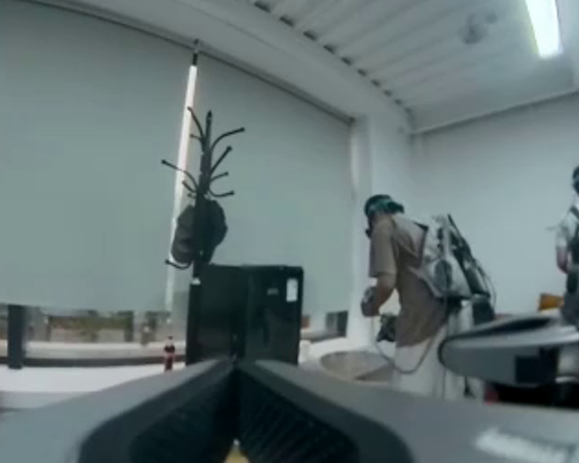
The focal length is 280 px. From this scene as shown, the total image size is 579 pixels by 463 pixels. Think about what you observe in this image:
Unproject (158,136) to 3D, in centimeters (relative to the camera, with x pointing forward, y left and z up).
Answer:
(136.1, 70.4, 53.3)

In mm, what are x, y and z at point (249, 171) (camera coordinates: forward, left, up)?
(1762, 254, 390)

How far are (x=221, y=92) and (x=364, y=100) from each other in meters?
1.341

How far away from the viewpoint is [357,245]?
248.0 cm

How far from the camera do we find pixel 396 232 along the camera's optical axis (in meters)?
1.349

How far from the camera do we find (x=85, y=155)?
108.8 centimetres

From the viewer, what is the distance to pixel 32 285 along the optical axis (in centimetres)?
90.4

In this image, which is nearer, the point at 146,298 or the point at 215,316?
the point at 215,316

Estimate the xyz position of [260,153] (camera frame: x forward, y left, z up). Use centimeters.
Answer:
(183.3, 18.8, 53.1)

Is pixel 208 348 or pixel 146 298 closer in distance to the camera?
pixel 208 348

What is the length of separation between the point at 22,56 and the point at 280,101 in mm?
1701

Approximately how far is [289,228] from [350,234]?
72.0 centimetres

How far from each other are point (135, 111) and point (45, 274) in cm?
97.9

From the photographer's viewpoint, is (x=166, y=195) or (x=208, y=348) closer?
(x=208, y=348)

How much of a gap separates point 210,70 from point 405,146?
223.8 centimetres

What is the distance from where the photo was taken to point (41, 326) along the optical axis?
3.291ft

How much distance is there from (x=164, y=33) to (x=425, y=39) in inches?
75.66

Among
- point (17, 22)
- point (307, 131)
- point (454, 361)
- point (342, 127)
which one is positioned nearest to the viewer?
point (454, 361)

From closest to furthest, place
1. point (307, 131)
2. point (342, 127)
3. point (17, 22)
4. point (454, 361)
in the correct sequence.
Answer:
point (454, 361) < point (17, 22) < point (307, 131) < point (342, 127)

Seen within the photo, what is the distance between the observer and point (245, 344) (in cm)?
106.4

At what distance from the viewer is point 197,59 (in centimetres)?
153.1

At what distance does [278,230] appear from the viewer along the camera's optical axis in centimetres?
190.9

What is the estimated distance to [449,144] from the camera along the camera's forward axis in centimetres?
282.3
